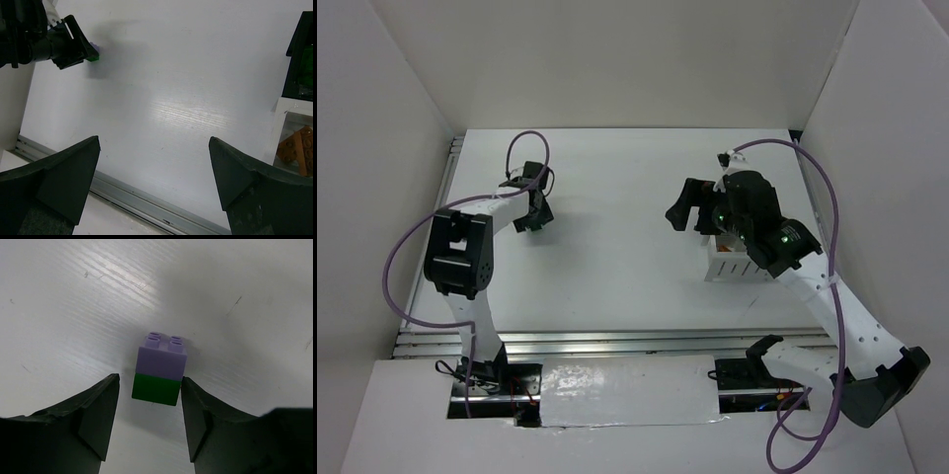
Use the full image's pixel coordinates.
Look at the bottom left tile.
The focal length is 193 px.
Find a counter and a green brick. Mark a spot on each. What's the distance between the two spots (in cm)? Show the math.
Counter: at (68, 307), depth ≈ 15.0 cm
Green brick: at (156, 390), depth ≈ 13.0 cm
Difference across the image ≈ 9.2 cm
Depth difference = 15.0 - 13.0 = 2.0 cm
Distance = sqrt(difference across the image^2 + depth difference^2) = sqrt(9.2^2 + 2.0^2) = 9.4 cm
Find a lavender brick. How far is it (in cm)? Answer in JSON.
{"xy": [162, 359], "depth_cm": 12.3}
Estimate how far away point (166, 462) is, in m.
0.193
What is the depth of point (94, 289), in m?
0.144
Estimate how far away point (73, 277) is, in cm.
14.3
